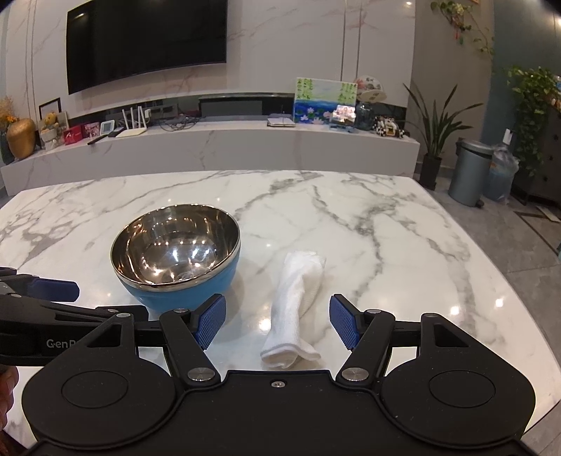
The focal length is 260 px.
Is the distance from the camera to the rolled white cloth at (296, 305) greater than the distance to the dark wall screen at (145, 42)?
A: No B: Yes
A
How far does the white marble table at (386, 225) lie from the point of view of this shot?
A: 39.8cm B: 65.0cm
A
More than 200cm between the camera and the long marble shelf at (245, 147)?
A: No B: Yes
A
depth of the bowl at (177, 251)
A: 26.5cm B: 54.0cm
A
